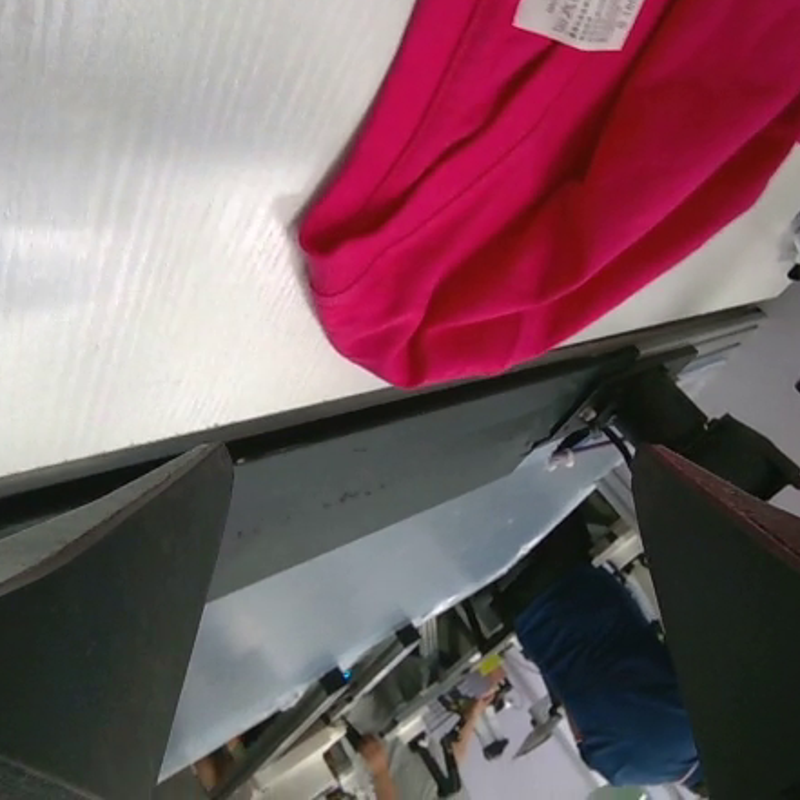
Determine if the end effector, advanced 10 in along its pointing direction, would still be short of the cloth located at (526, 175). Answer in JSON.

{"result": false}

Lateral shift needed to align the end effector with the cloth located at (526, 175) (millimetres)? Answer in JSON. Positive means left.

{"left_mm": -36}

